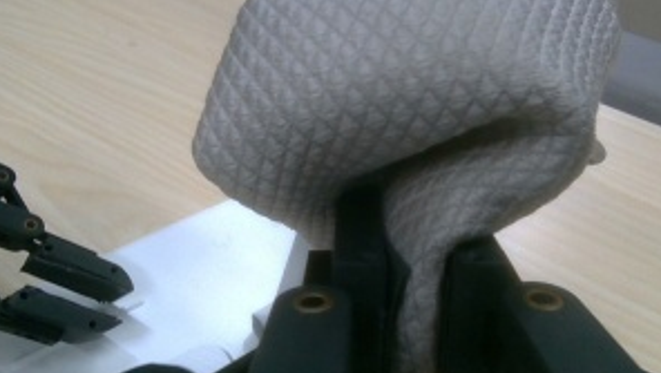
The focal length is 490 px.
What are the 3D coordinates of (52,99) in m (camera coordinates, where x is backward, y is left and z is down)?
(-0.364, 0.202, -0.063)

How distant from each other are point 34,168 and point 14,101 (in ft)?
0.26

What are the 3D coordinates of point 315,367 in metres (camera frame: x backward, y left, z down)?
(-0.056, 0.002, 0.021)

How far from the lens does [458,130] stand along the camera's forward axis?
75 mm

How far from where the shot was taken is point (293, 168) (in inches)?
3.35

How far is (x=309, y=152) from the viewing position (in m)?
0.08

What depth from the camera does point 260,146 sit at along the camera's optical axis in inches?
3.31

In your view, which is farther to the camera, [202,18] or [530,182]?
[202,18]

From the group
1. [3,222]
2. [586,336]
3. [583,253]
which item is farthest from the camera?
[583,253]

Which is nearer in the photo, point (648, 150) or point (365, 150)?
point (365, 150)

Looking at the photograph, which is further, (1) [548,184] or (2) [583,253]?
(2) [583,253]

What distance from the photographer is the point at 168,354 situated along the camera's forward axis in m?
0.21

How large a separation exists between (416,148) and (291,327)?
34 millimetres

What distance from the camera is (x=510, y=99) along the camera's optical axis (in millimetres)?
70

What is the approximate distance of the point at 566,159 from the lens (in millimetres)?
74

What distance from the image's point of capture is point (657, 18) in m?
1.31

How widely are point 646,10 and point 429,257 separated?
1584 millimetres

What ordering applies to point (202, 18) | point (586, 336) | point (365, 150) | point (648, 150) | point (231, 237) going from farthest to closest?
point (202, 18) → point (648, 150) → point (231, 237) → point (365, 150) → point (586, 336)

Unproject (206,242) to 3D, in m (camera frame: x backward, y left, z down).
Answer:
(-0.262, 0.066, 0.030)

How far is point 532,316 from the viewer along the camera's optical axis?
65 mm

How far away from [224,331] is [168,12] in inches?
14.33

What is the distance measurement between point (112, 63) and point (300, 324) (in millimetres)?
400

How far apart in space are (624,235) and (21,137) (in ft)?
1.33
